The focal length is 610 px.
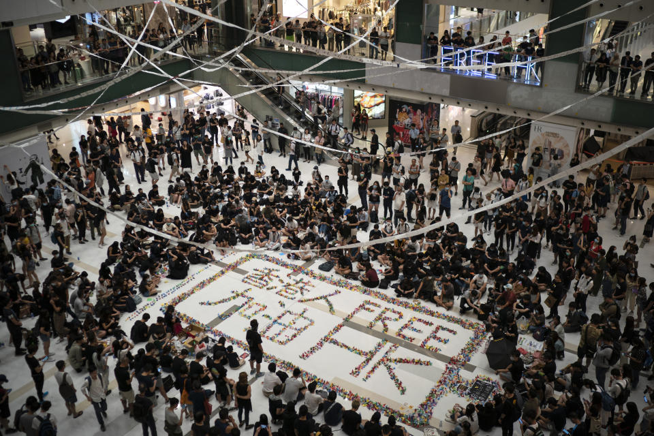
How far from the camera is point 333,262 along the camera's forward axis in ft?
49.6

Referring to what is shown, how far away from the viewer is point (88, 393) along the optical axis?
1012cm

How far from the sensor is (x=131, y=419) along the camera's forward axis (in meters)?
10.5

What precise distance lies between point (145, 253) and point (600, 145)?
1604cm

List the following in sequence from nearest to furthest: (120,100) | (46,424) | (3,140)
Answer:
(46,424), (3,140), (120,100)

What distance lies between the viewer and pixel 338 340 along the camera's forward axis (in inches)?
491

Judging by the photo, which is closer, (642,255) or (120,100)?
(642,255)

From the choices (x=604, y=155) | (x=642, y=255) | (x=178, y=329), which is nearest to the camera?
(x=604, y=155)

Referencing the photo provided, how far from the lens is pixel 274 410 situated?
9.95m

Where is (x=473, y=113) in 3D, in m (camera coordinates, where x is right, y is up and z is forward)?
(6.21, 4.42, 25.70)

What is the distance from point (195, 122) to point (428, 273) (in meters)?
12.4

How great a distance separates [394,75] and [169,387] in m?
14.4

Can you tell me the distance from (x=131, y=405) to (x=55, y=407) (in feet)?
5.00

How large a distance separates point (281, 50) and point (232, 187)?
25.5ft

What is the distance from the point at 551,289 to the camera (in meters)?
12.4

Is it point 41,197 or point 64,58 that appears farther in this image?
point 64,58

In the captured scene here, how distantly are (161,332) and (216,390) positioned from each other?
193 cm

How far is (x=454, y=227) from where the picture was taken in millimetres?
14742

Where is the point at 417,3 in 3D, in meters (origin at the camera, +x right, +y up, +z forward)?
(3.07, 7.30, 20.66)

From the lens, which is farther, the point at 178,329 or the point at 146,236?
the point at 146,236

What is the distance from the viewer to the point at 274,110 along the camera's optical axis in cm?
2367

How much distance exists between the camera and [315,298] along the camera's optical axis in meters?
13.9

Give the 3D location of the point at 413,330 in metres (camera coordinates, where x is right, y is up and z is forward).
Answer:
(1.80, -2.34, 12.72)
